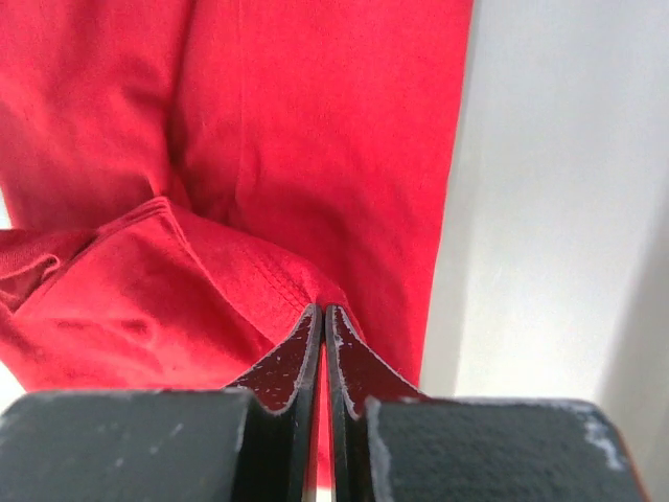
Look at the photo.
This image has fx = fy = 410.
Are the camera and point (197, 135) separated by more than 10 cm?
Yes
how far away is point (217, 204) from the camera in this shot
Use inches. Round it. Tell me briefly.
Point (217, 204) lies at roughly 8 in from the camera.
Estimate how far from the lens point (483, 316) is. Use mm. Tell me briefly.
Looking through the camera, point (483, 316) is about 224 mm away.
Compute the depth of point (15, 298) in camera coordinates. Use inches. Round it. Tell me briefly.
Point (15, 298) sits 7 in from the camera.
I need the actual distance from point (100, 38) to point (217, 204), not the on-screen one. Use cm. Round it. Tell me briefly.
The distance from point (100, 38) to point (217, 204) is 9 cm.
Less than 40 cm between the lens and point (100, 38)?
Yes
